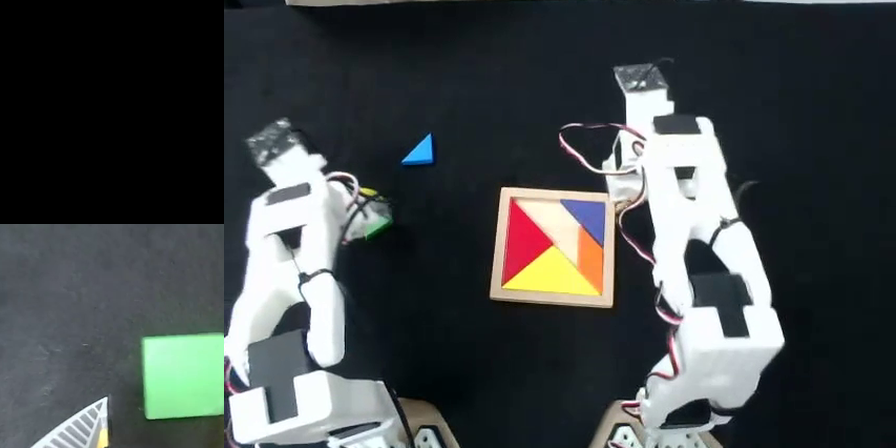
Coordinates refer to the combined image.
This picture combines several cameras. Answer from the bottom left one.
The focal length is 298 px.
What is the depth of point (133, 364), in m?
0.14
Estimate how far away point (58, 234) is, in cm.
13.0
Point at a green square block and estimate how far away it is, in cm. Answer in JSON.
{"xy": [185, 376], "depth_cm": 13.3}
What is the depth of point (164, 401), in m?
0.14
